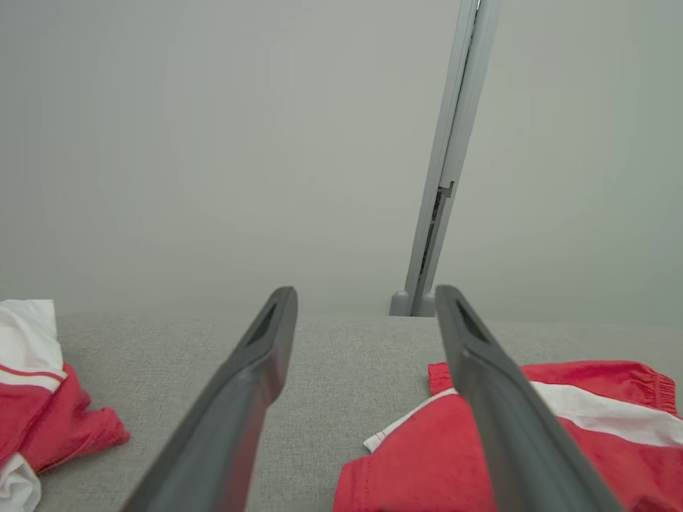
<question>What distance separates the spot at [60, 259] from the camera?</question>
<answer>About 728 mm.</answer>
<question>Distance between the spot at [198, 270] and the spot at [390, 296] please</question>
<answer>About 421 mm.</answer>
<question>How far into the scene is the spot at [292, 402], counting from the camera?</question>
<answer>About 304 mm.</answer>
